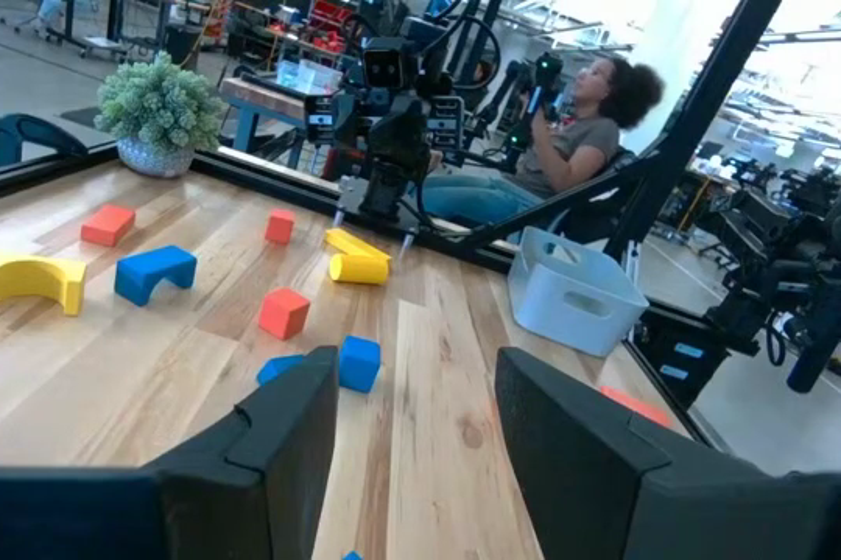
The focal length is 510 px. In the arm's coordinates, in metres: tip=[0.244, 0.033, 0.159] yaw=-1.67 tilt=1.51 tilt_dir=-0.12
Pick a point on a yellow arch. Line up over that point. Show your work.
Yellow arch: at (14, 274)
Spot straight below the gripper: below the picture
Offset right in the picture: about -0.237 m
Offset up in the picture: about 0.238 m
Picture right, in the arm's axes = (cos(yaw), sin(yaw)) = (cos(-1.67), sin(-1.67)) = (-0.099, -0.995)
Picture up, in the arm's axes = (-sin(yaw), cos(yaw)) = (0.995, -0.099)
Move = offset right * picture right + offset up * picture up = -0.237 * (-0.099, -0.995) + 0.238 * (0.995, -0.099) = (0.260, 0.212) m
New position = tip + move = (0.244, 0.033) + (0.260, 0.212) = (0.504, 0.245) m
Length of the move = sqrt(0.260^2 + 0.212^2) = 0.335 m
Lined up before the move (within 0.02 m)? 0.335 >= 0.02, so no
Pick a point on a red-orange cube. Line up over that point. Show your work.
Red-orange cube: at (285, 304)
Spot straight below the gripper: below the picture
Offset right in the picture: about -0.048 m
Offset up in the picture: about 0.291 m
Picture right, in the arm's axes = (cos(yaw), sin(yaw)) = (cos(-1.67), sin(-1.67)) = (-0.099, -0.995)
Picture up, in the arm's axes = (-sin(yaw), cos(yaw)) = (0.995, -0.099)
Move = offset right * picture right + offset up * picture up = -0.048 * (-0.099, -0.995) + 0.291 * (0.995, -0.099) = (0.294, 0.019) m
New position = tip + move = (0.244, 0.033) + (0.294, 0.019) = (0.538, 0.052) m
Length of the move = sqrt(0.294^2 + 0.019^2) = 0.295 m
Lined up before the move (within 0.02 m)? 0.295 >= 0.02, so no
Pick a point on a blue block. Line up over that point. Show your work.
Blue block: at (167, 263)
Spot straight below the gripper: below the picture
Offset right in the picture: about -0.151 m
Offset up in the picture: about 0.297 m
Picture right, in the arm's axes = (cos(yaw), sin(yaw)) = (cos(-1.67), sin(-1.67)) = (-0.099, -0.995)
Picture up, in the arm's axes = (-sin(yaw), cos(yaw)) = (0.995, -0.099)
Move = offset right * picture right + offset up * picture up = -0.151 * (-0.099, -0.995) + 0.297 * (0.995, -0.099) = (0.310, 0.121) m
New position = tip + move = (0.244, 0.033) + (0.310, 0.121) = (0.554, 0.154) m
Length of the move = sqrt(0.310^2 + 0.121^2) = 0.333 m
Lined up before the move (within 0.02 m)? 0.333 >= 0.02, so no
